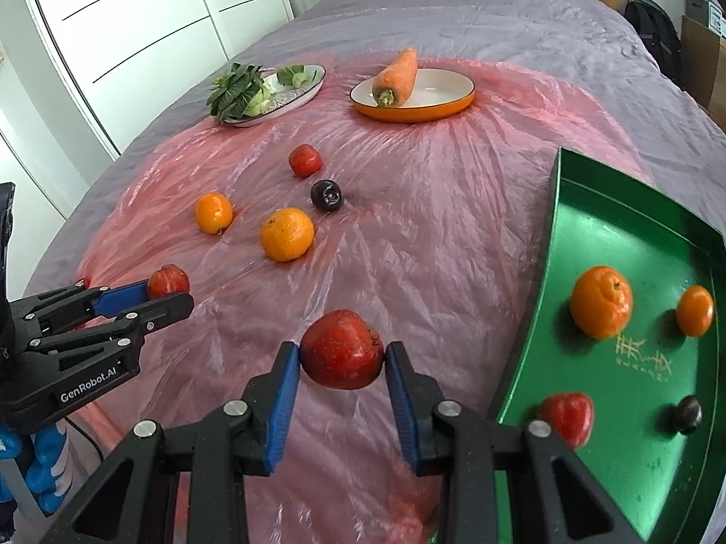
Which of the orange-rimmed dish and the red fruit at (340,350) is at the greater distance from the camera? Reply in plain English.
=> The orange-rimmed dish is the farther one.
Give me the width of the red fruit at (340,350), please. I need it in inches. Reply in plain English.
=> Around 1.3 inches across.
